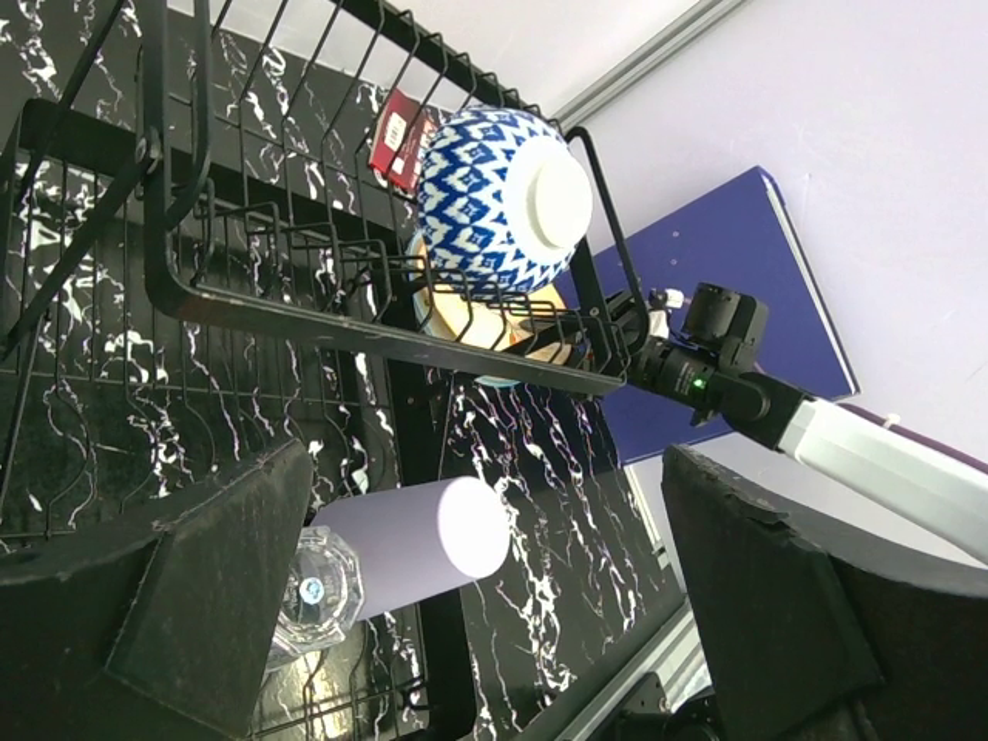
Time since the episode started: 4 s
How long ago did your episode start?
4 s ago

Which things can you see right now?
Black wire rack, patterned bowl, lilac cylinder, clear glass item, red packet, blue panel, another robot arm

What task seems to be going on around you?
Dishes seem to be being placed on or taken from a black wire rack.

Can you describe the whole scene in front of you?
I see a black wire rack against black marble-patterned surfaces with white veins, holding a blue and white patterned bowl turned on its side. Below it are a pale lilac cylinder and a clear faceted glass item. A white and black robot arm reaches in from the right, in front of a blue panel and a pale wall.

